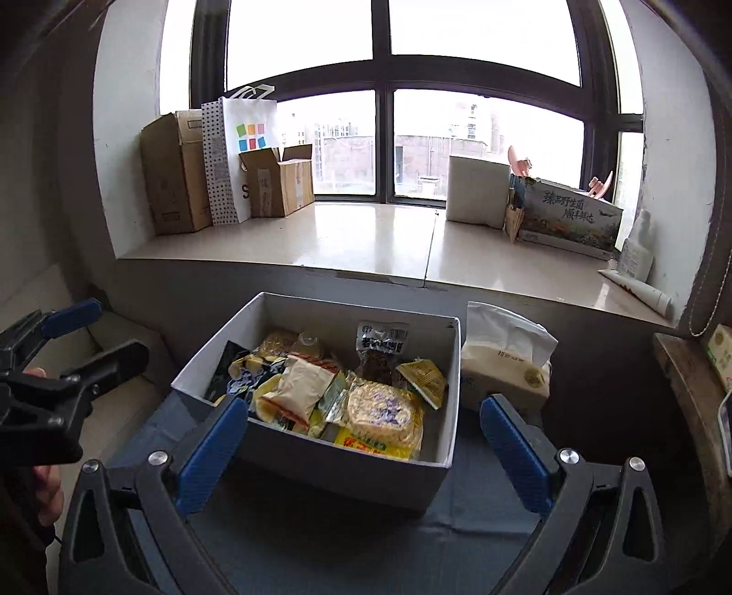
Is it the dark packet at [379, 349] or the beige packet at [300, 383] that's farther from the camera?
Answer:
dark packet
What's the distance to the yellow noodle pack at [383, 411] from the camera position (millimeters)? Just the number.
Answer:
285
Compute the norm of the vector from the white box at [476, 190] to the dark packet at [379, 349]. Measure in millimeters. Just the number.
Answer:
534
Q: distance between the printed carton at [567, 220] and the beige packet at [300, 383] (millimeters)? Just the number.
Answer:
696
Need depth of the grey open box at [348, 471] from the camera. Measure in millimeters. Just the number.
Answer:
223
